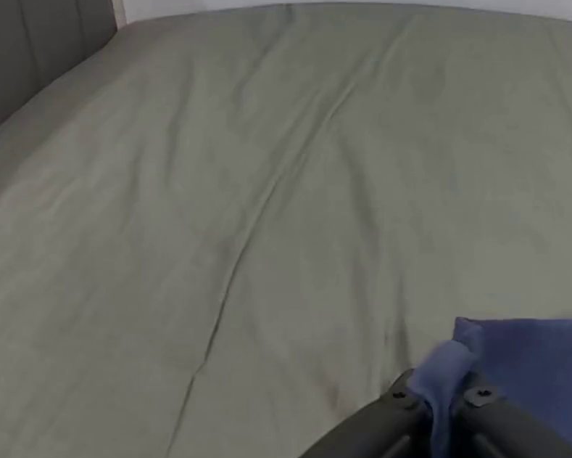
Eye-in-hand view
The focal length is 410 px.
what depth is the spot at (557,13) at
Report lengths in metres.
Close to 0.715 m.

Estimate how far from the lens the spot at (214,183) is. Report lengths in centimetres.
Depth: 37.7 cm.

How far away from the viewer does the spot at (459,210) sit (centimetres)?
I'd say 30.2 cm.

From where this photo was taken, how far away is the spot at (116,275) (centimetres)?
About 31.5 cm.

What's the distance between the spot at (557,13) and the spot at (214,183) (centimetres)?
I get 87.8 cm.

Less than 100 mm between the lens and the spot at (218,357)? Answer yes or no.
No

